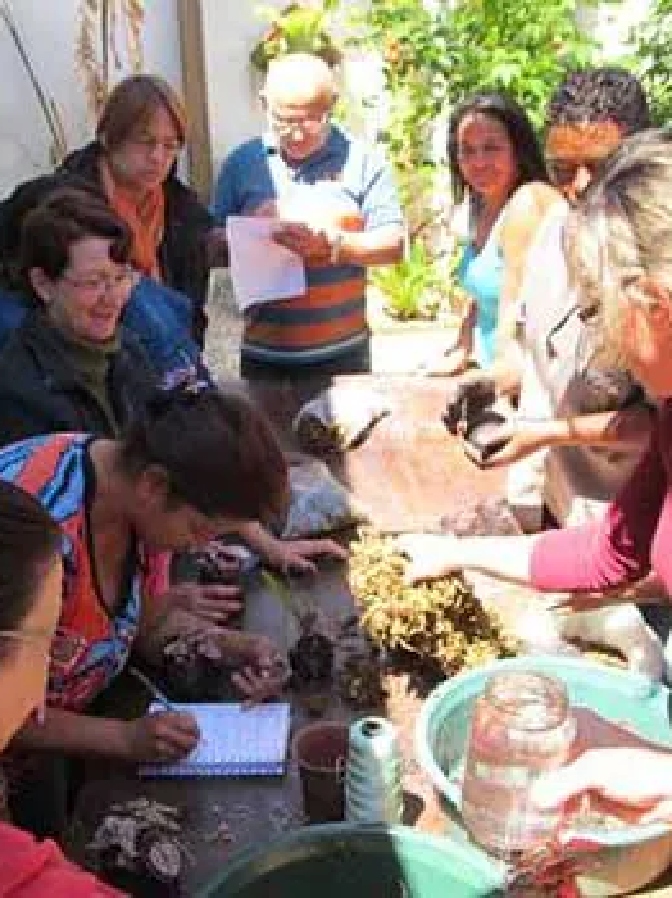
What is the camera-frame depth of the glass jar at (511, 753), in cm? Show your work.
Edge pixels: (535, 670), (498, 856)
Actual size across the view: about 25.4 cm
Size in pixels = sqrt((535 - 498)^2 + (856 - 670)^2) = 190 px
Focal length: about 1020 px
Distance = focal length * actual size / size in pixels = 1020 * 25.4 / 190 = 136.4 cm
